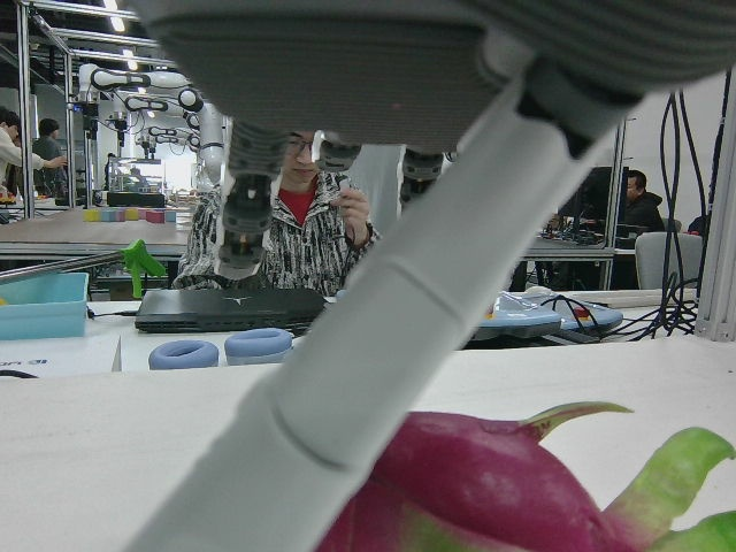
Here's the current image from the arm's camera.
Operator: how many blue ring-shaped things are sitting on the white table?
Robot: two of them
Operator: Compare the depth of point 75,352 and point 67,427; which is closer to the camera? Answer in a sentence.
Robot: Looking at point 75,352 and point 67,427, the camera sits closer to point 67,427.
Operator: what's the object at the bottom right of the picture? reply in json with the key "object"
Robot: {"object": "dragon fruit"}
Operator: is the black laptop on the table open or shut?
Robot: the black laptop is shut.
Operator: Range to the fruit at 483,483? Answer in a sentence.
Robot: The z-distance from the camera to the fruit at 483,483 is 154mm.
